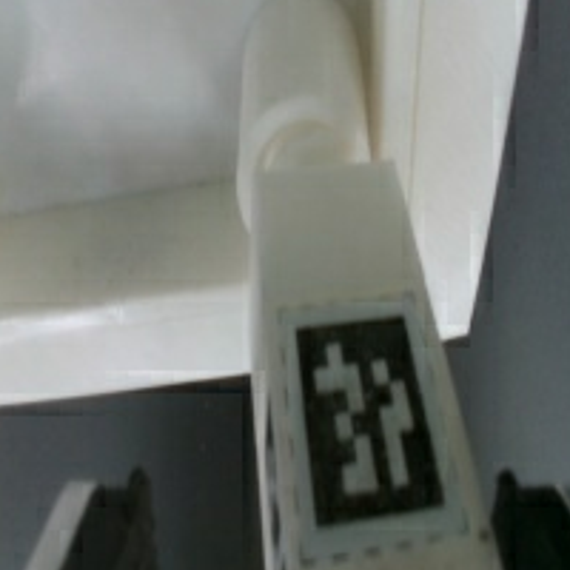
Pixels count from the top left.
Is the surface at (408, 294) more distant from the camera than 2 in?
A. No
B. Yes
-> B
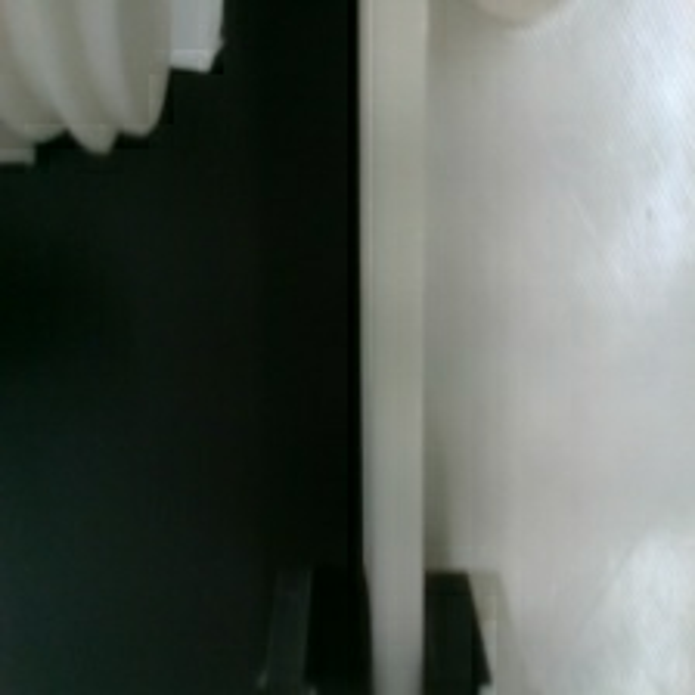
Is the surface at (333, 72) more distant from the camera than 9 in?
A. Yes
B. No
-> B
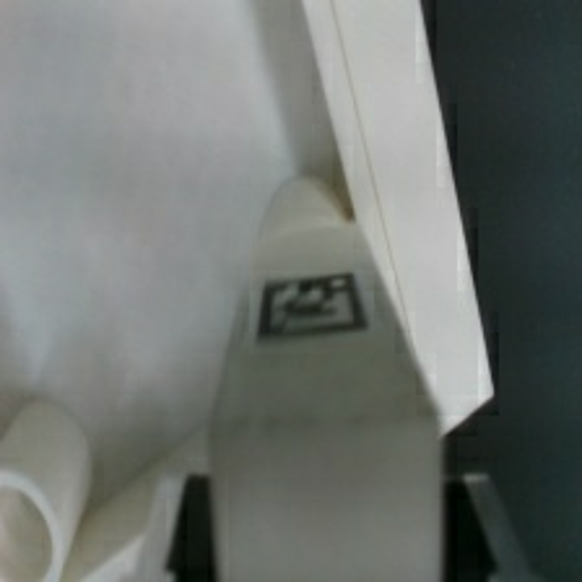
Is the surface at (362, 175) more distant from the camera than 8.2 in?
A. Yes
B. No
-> B
